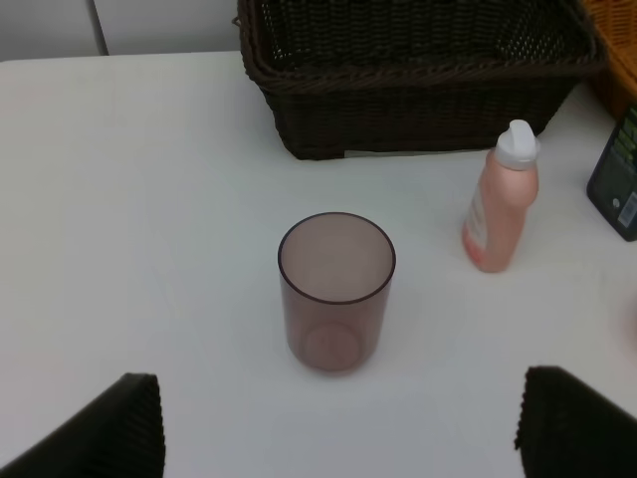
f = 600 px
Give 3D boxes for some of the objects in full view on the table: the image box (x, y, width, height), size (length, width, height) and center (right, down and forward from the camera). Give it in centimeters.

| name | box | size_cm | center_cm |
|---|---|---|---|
| translucent brown cup | [278, 212, 118, 160] | [6.9, 6.7, 9.9] | [0.9, 4.1, 39.1] |
| pink bottle | [462, 120, 76, 153] | [4.0, 2.7, 11.6] | [13.1, -2.2, 43.8] |

